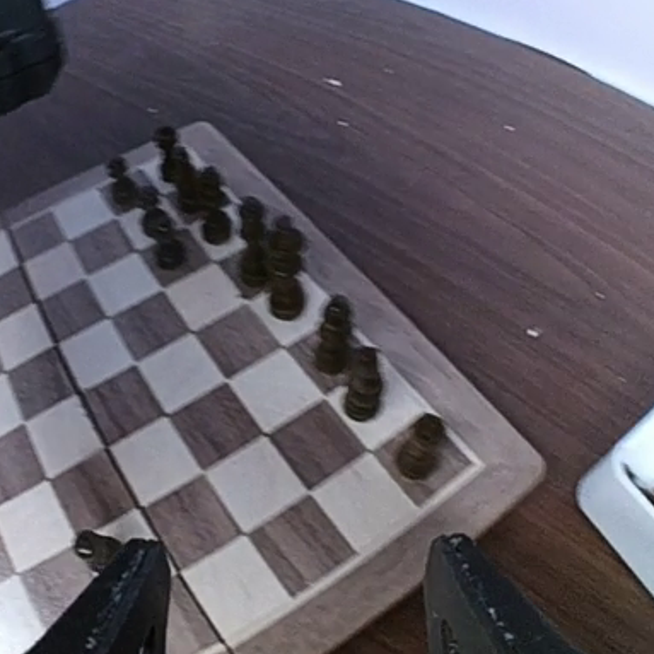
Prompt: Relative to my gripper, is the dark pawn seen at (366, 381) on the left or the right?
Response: right

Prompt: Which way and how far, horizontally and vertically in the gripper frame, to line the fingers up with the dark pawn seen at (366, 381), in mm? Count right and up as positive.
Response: 26, -37

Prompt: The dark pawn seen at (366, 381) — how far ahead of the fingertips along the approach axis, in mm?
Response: 109

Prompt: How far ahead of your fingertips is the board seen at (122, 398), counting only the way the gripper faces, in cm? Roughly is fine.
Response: 13

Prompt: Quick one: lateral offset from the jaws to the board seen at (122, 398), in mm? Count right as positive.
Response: -74

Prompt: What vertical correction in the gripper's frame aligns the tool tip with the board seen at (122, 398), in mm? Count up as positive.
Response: -65

